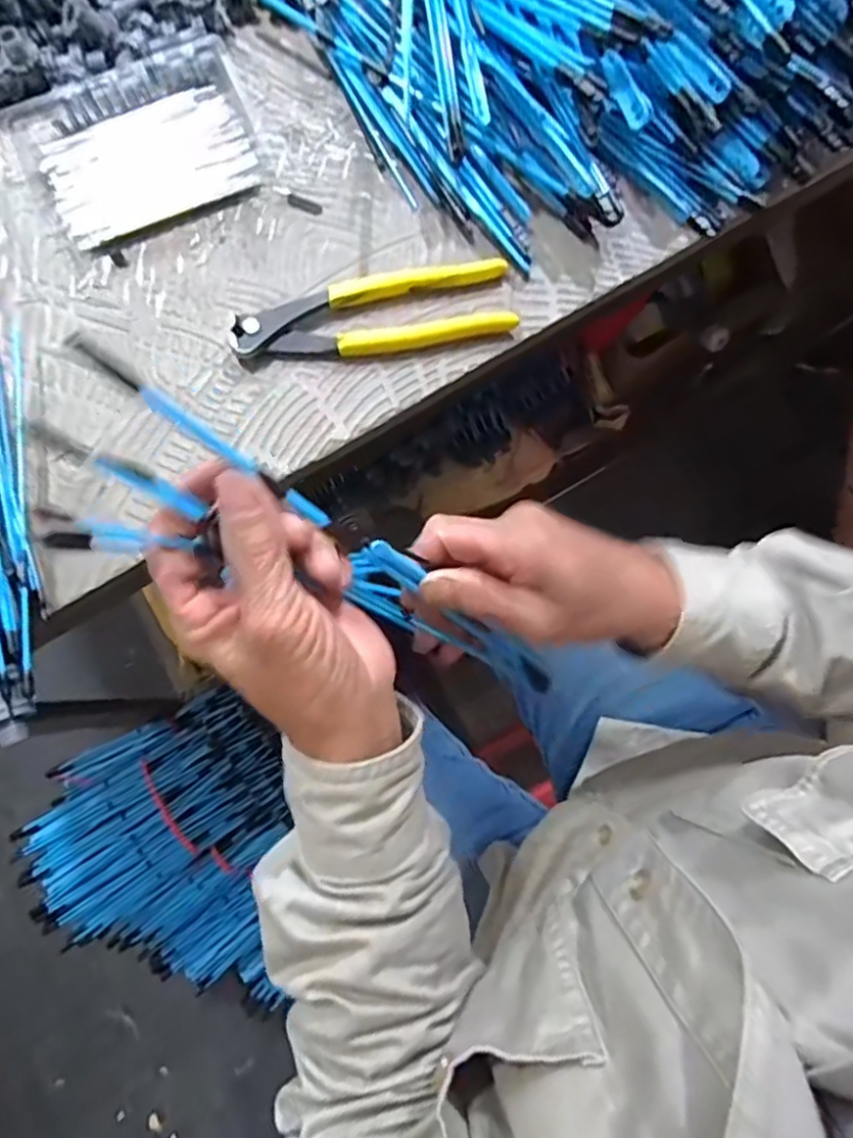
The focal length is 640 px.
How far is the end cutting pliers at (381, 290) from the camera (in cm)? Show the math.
Opposite edges: (232, 351), (501, 259)
Real span across the view ≈ 16.9 cm
Span in the image = √((501 - 232)² + (351 - 259)²) = 284 px
Depth = focal length · real span / span in the image = 640 · 16.9 / 284 = 38.1 cm
